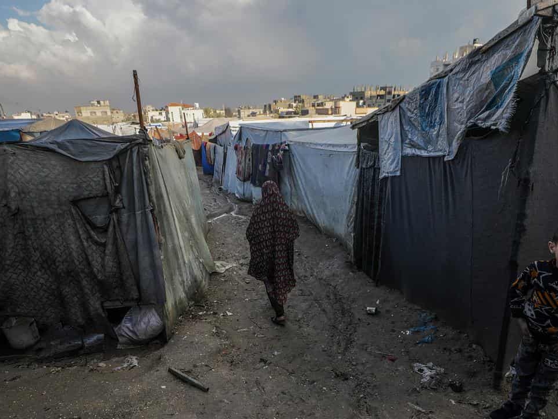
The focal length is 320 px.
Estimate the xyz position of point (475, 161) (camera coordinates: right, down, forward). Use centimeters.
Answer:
(185, -45, 288)

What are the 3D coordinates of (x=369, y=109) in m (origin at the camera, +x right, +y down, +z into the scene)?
(12.05, -13.13, 41.04)

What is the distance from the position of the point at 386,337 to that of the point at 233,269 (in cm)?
321

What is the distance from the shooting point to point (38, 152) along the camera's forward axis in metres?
3.45

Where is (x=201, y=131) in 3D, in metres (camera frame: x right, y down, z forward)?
(-5.97, -6.14, 25.24)

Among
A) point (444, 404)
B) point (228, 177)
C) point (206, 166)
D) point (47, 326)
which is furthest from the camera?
point (206, 166)

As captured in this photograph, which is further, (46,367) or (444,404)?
(46,367)

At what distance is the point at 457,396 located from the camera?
102 inches

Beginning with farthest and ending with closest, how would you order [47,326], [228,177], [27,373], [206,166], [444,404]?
[206,166]
[228,177]
[47,326]
[27,373]
[444,404]

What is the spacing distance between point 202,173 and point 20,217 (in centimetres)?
1675

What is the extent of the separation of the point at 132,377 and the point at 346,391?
202cm

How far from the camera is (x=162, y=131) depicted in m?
26.9

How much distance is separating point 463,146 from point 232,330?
340 cm

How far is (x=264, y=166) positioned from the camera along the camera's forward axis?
10201 mm

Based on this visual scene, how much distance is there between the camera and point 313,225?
330 inches

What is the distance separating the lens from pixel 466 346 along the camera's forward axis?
3.12m

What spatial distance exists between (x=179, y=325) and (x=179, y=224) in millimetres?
1423

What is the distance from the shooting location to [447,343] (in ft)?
10.8

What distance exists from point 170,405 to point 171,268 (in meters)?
1.73

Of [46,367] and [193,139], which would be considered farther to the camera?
[193,139]

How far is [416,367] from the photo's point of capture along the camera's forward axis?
3.11m

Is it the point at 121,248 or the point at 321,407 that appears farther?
the point at 121,248

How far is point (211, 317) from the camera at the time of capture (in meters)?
4.35
